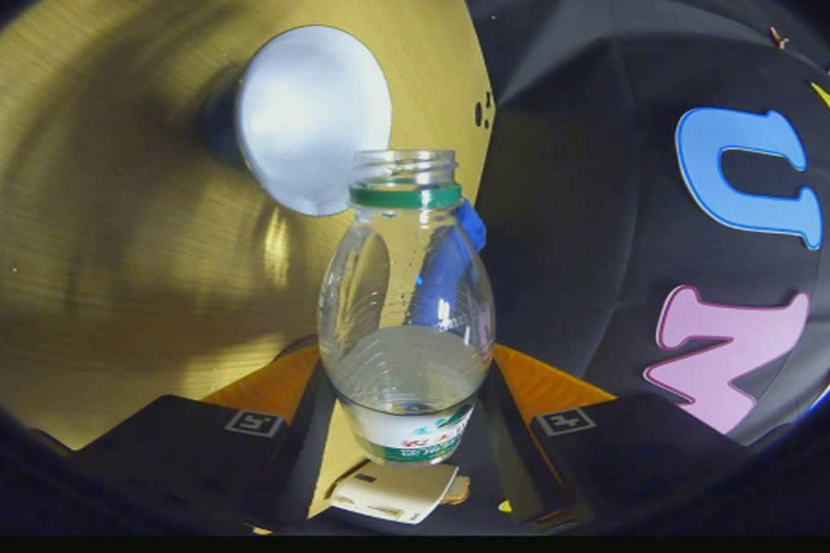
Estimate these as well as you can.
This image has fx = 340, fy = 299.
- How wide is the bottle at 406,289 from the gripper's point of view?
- around 5.7 cm
